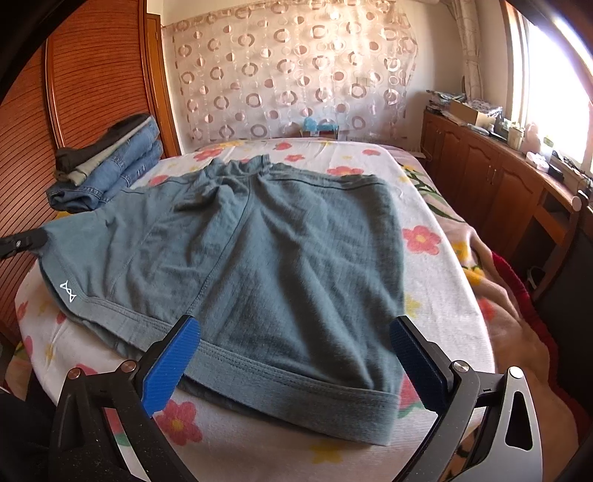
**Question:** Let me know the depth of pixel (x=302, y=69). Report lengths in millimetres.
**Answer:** around 1537 millimetres

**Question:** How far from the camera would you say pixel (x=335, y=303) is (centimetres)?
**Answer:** around 12.2 centimetres

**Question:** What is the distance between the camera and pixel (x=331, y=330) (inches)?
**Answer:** around 4.2 inches

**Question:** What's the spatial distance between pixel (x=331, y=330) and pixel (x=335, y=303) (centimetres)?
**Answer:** around 1.9 centimetres

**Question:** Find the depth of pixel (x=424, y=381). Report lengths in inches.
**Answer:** around 2.7 inches

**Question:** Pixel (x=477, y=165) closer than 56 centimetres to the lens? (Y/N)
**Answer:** N

